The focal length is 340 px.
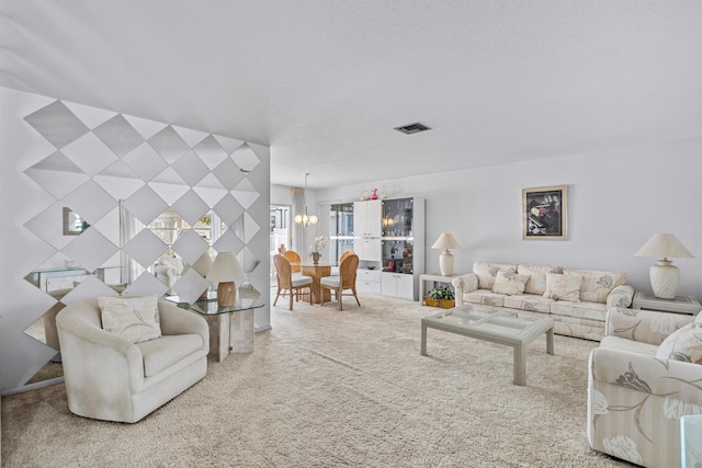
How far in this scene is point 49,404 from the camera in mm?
2518

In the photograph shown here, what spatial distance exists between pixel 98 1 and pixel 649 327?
4246 mm

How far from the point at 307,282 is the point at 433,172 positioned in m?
3.08

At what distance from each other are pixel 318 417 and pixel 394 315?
3031mm

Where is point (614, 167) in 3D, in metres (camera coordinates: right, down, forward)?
(3.49, -0.89, 4.45)

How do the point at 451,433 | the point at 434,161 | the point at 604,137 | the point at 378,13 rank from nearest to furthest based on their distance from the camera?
the point at 378,13
the point at 451,433
the point at 604,137
the point at 434,161

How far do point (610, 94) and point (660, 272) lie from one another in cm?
229

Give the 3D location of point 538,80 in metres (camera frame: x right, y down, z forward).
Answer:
(1.39, -1.14, 2.49)

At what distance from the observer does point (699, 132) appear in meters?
3.71

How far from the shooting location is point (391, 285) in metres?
6.63

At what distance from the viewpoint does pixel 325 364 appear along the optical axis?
10.7 ft

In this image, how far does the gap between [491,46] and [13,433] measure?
12.7ft

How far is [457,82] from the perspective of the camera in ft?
8.32

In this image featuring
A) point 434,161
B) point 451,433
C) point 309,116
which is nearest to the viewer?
point 451,433

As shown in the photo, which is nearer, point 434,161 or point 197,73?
point 197,73

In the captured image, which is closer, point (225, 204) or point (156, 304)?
point (156, 304)

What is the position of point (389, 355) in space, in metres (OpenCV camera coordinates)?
(0.40, 1.26, 3.49)

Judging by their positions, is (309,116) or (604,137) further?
(604,137)

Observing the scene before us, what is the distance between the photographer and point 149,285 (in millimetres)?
3436

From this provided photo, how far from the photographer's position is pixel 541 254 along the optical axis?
16.7 ft

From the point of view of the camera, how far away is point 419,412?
2389 mm

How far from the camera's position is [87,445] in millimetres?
2043

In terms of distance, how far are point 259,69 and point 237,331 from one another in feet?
8.38
